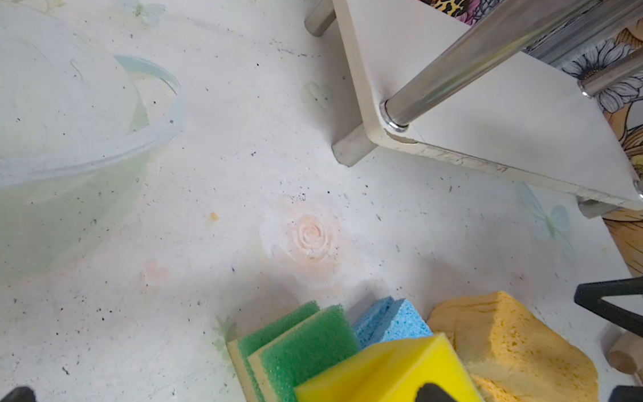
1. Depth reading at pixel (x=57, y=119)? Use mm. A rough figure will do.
224 millimetres.
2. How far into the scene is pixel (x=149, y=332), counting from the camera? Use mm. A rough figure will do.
216 millimetres.
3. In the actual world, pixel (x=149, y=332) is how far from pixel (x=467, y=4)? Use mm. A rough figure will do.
671 millimetres.
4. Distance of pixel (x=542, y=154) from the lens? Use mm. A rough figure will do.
492 millimetres.
